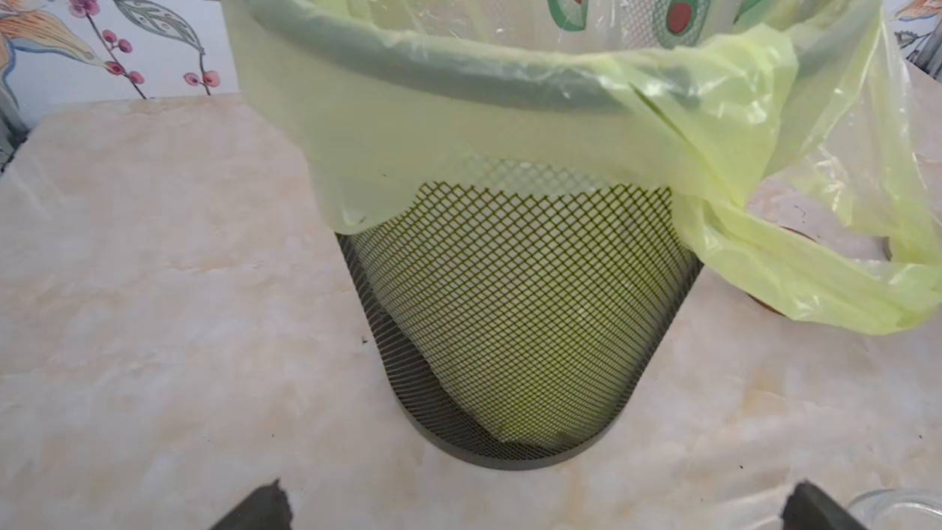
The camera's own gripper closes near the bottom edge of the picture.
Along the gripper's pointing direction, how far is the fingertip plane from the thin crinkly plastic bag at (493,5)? About 9.9 in.
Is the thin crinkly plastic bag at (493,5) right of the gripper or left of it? left
